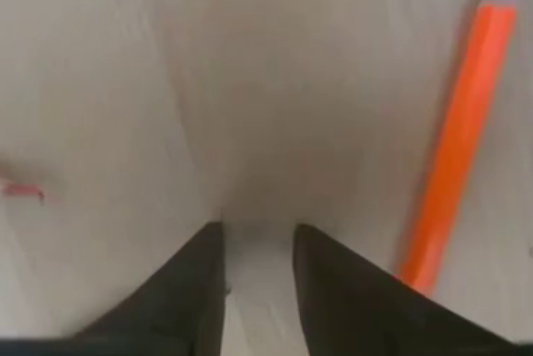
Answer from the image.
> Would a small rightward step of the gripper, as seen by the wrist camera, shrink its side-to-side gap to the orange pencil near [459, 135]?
yes
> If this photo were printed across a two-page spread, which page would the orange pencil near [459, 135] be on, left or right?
right
